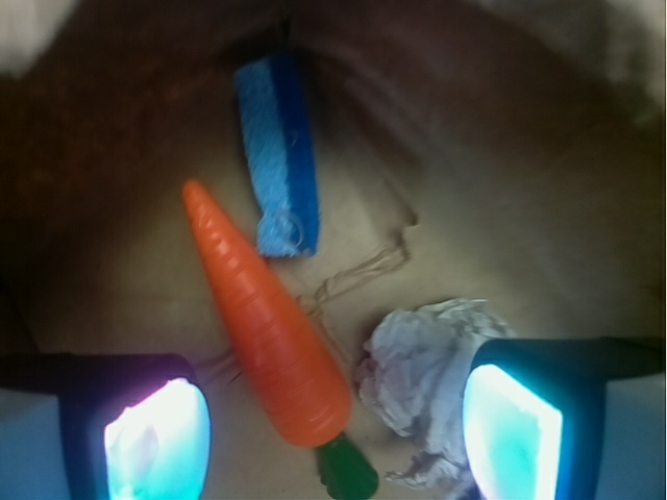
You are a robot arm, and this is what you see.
[INFO] the carrot span across: 0.9 inches
[INFO] the crumpled white paper ball at (427, 380) ↔ the carrot at (270, 324) distance: 2.0 inches
[INFO] the crumpled white paper ball depth estimate: 4.1 inches
[INFO] the carrot observed depth: 4.2 inches
[INFO] the carrot max extent: 3.7 inches
